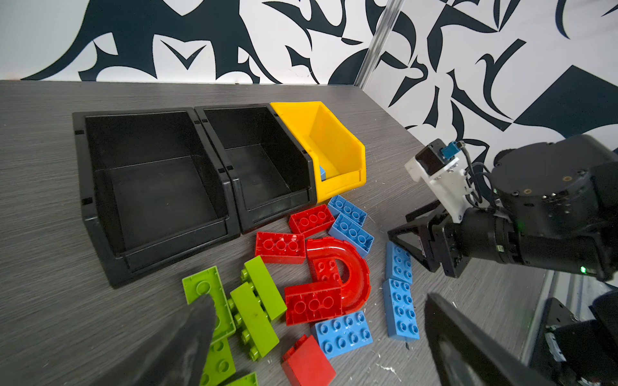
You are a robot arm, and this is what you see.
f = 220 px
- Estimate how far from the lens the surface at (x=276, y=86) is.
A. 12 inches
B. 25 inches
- B. 25 inches
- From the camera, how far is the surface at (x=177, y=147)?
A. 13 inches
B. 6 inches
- A. 13 inches
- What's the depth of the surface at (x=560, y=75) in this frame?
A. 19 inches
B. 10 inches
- A. 19 inches
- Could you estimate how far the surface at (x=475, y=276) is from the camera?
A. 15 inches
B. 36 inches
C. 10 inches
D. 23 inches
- A. 15 inches
